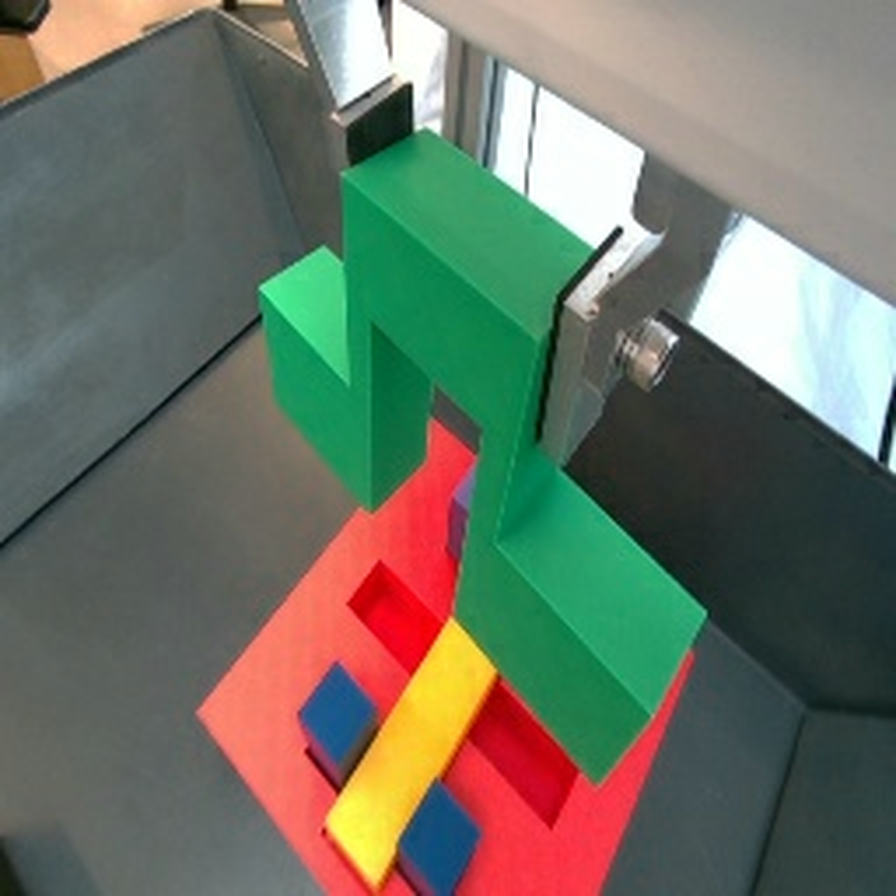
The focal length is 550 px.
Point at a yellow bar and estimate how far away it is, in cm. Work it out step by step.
Pixel: (418, 743)
Edge pixels: (381, 736), (441, 770)
Apparent size = √((441 - 381)² + (770 - 736)²) = 69 px
Real size ≈ 3.6 cm
Distance from the camera = focal length × real size / apparent size = 550 × 3.6 / 69 = 28.7 cm
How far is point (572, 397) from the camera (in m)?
0.11
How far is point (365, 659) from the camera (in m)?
0.35
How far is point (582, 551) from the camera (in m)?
0.15
